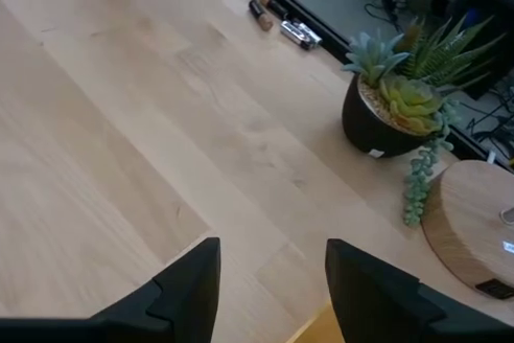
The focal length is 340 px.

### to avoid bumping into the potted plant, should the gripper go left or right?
left

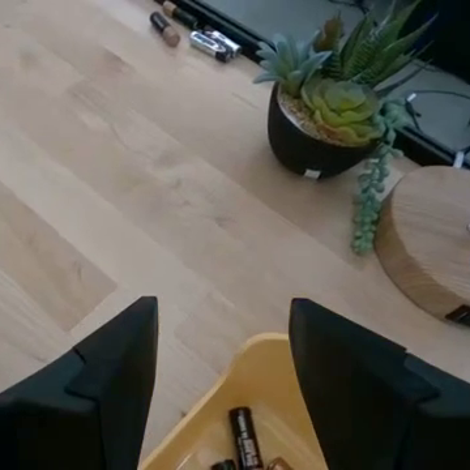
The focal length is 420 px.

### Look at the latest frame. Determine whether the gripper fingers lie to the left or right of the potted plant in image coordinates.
left

